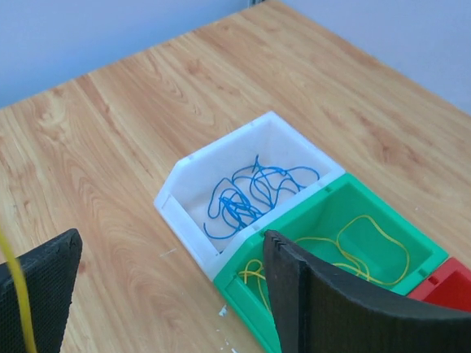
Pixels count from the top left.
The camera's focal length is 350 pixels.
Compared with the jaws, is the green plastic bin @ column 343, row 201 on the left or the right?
Right
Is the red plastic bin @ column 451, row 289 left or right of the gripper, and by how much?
Right by 24.9 cm
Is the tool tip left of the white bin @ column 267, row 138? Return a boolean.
True
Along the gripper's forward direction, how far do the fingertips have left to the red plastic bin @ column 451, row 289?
5.7 cm
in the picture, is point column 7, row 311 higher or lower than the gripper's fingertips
Lower
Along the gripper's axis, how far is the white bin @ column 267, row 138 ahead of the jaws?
26.0 cm
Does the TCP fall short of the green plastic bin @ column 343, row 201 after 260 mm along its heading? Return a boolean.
False
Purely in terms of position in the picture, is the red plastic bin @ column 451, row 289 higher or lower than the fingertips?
Lower
